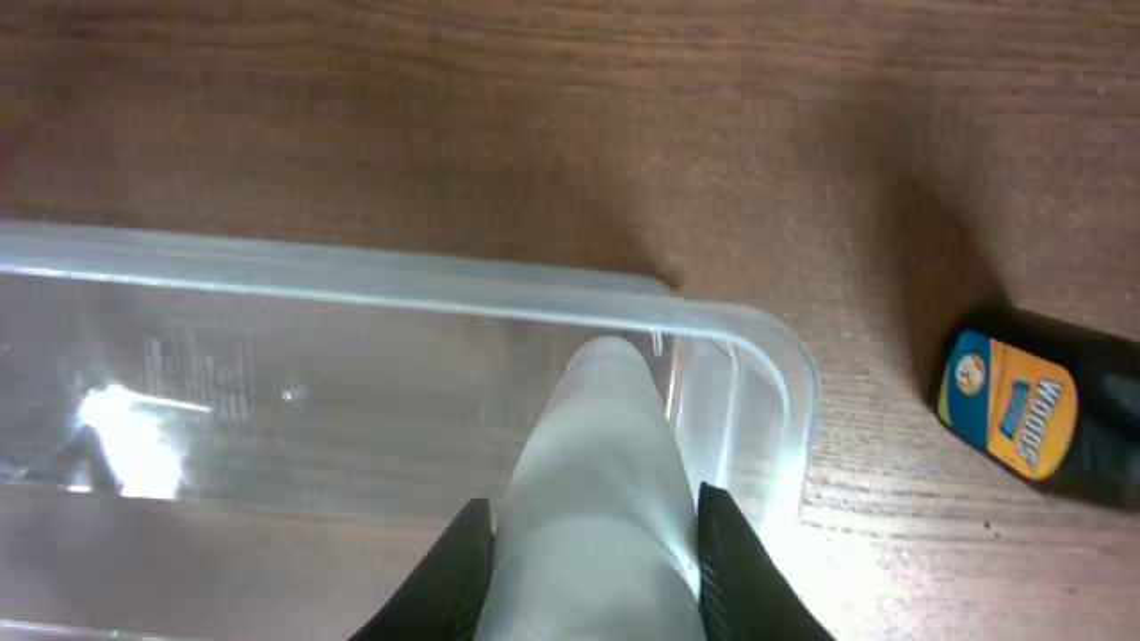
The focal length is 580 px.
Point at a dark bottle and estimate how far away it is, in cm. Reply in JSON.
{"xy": [1039, 376], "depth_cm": 17.2}
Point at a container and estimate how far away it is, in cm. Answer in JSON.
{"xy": [271, 394], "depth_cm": 23.2}
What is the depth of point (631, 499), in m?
0.083
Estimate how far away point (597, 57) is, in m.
0.201
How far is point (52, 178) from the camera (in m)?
0.215
